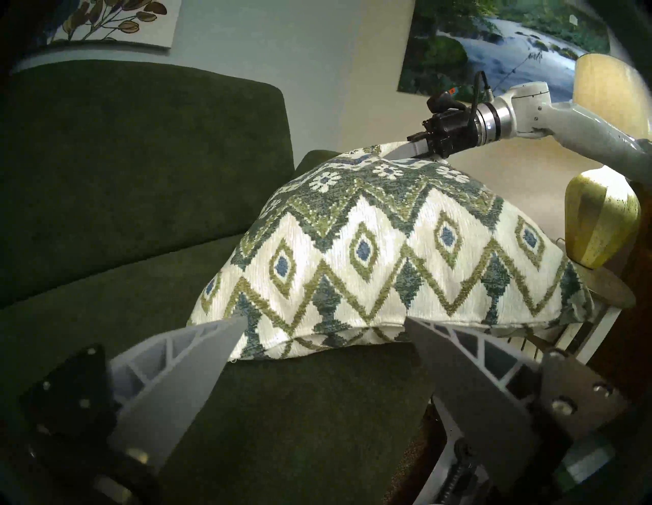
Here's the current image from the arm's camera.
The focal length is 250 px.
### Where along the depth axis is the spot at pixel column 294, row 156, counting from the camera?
1.43 m from the camera.

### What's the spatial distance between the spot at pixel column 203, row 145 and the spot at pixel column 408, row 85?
It comes to 1.38 m.

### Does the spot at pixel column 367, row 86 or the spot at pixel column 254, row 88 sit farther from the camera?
The spot at pixel column 367, row 86 is more distant.

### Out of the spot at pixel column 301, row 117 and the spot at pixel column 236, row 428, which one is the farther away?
Probably the spot at pixel column 301, row 117.

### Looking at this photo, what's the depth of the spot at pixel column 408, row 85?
1.38 m.

